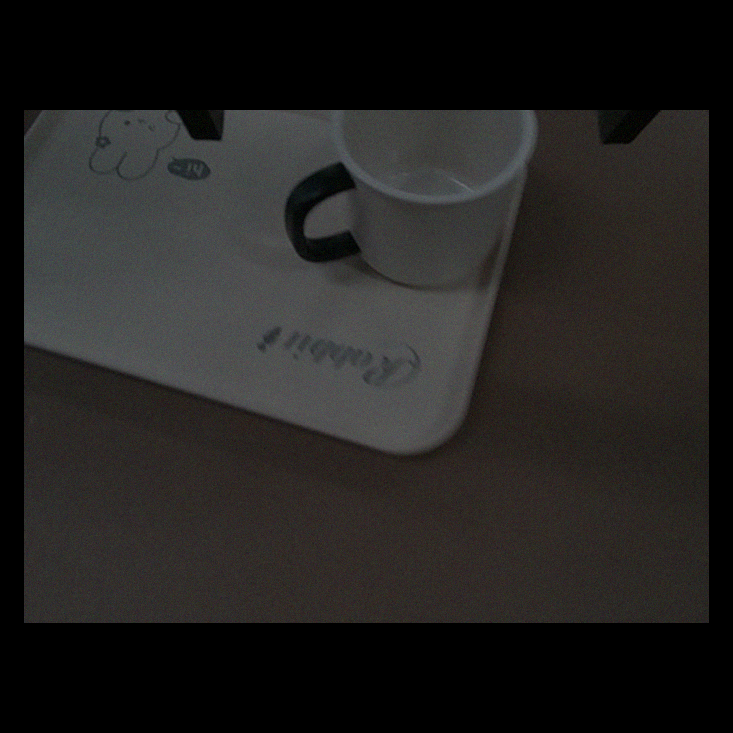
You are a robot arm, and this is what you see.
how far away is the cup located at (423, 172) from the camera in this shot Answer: 39.0 cm.
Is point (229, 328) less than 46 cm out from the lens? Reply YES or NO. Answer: YES.
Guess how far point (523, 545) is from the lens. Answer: 30.6 cm.
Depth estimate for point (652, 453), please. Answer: 32.3 cm.
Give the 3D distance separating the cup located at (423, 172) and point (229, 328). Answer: 15.4 cm.
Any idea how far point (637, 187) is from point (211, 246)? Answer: 26.3 cm.
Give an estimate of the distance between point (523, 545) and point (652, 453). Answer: 8.3 cm.
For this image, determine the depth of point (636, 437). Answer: 32.6 cm.
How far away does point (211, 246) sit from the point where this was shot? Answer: 37.2 cm.
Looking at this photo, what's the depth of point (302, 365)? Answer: 34.1 cm.
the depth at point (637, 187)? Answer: 38.5 cm.
